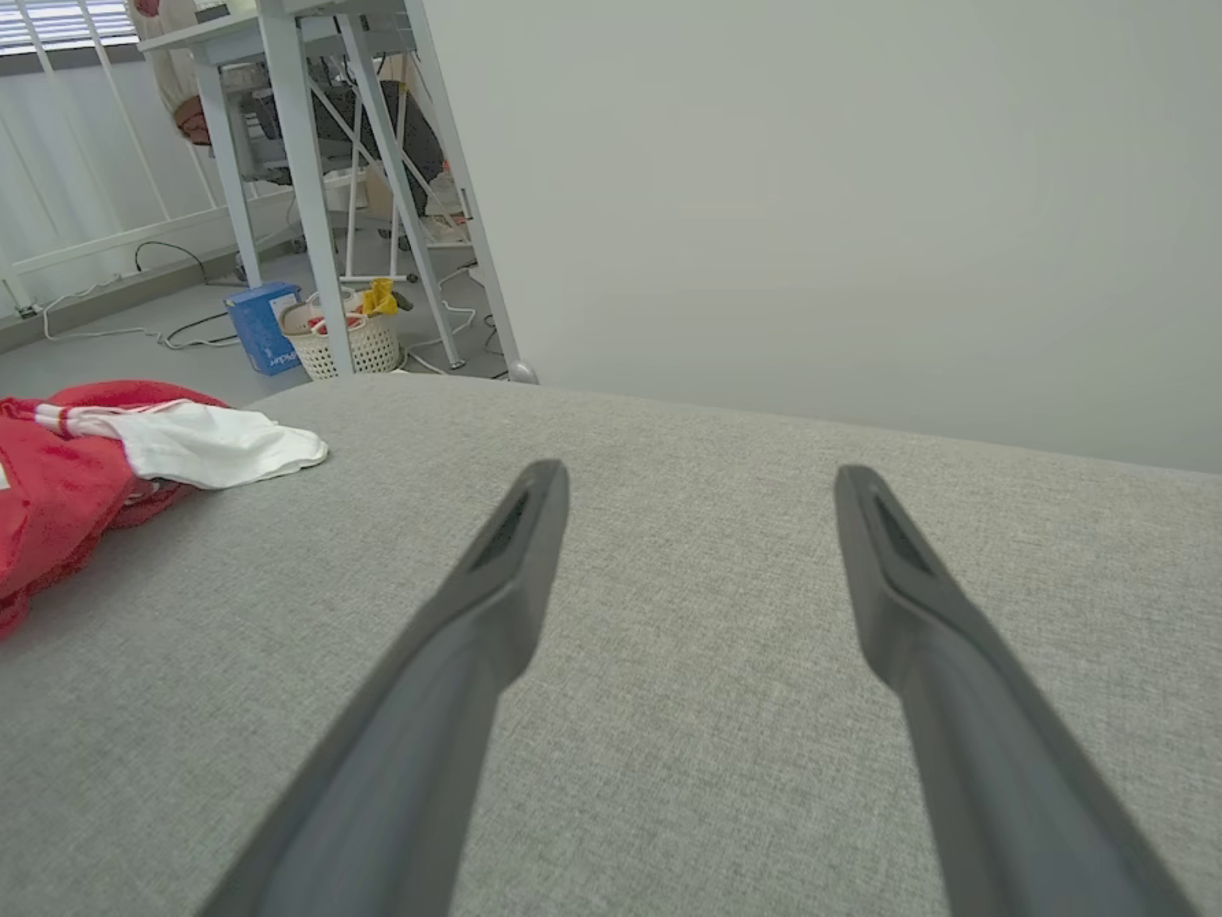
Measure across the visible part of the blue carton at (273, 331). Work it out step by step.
Physical size ≈ 20.9 cm
Edge pixels: (259, 287), (286, 369)
Size in the image = √((286 − 259)² + (369 − 287)²) = 86 px
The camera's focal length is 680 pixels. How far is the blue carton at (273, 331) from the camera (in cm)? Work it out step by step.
Depth = focal length × physical size ÷ size in the image = 680 × 20.9 ÷ 86 = 165.3 cm
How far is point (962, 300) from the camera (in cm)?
51.7
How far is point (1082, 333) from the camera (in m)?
0.482
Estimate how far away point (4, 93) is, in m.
2.222
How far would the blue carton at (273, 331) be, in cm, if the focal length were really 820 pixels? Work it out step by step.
Depth = focal length × physical size ÷ size in the image = 820 × 20.9 ÷ 86 = 199.3 cm
